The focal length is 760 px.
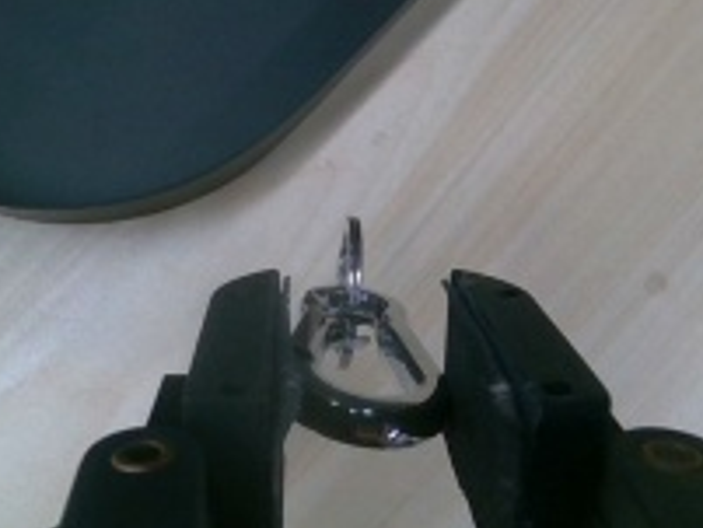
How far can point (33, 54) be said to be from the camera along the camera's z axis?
0.627 feet

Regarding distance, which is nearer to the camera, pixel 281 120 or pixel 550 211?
pixel 281 120

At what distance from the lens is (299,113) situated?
189 mm

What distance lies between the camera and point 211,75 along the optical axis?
19.7 cm

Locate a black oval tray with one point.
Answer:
(61, 40)

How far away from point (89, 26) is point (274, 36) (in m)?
0.048

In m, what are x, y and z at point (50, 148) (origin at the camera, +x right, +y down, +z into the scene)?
(-0.077, -0.030, 0.190)

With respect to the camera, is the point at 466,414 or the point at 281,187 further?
the point at 281,187

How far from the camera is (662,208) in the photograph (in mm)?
216

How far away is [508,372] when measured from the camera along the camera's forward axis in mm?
82

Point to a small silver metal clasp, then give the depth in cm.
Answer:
(358, 354), 11.3 cm

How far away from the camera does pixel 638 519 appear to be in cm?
6.7

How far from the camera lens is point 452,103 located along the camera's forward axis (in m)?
0.208

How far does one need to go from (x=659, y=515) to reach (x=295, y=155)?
0.149 metres

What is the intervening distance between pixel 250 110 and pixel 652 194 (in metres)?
0.112

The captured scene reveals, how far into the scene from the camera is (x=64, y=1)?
193 millimetres

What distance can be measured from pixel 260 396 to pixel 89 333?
4.99 inches

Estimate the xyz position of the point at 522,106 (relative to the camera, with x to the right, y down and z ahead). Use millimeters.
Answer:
(46, -43, 211)

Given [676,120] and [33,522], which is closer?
[33,522]
